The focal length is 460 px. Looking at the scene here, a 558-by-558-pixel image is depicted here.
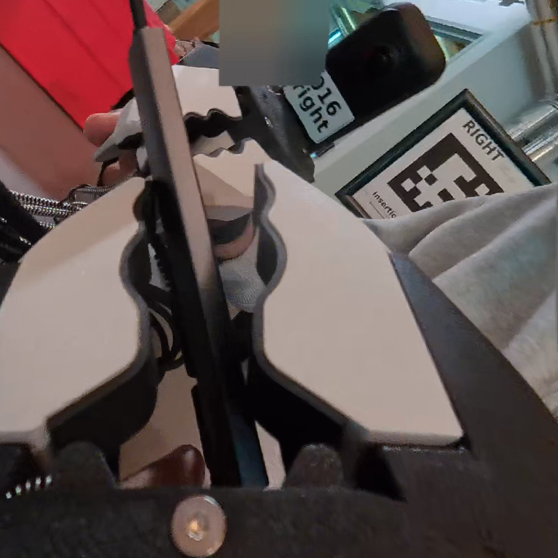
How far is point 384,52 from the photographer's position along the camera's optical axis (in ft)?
0.74

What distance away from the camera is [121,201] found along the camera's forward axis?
0.346 ft

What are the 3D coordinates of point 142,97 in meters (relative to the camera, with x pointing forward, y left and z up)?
(0.118, 0.038, 0.051)

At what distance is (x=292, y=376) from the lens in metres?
0.07

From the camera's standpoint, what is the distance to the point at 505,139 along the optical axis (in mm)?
915

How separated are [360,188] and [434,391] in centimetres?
89.7

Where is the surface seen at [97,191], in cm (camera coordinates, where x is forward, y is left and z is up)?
(27.5, 11.7, 5.8)

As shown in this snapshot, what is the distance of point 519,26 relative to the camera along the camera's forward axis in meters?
2.97

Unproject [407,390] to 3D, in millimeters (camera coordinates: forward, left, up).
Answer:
(75, -18, -15)

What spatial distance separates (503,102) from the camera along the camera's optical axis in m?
3.24

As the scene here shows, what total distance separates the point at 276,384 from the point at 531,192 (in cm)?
42.0

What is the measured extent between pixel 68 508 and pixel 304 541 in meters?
0.03

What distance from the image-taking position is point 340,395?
0.240 feet

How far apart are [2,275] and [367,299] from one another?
6.9 cm

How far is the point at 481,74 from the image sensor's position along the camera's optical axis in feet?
10.11

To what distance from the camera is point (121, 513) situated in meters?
0.05
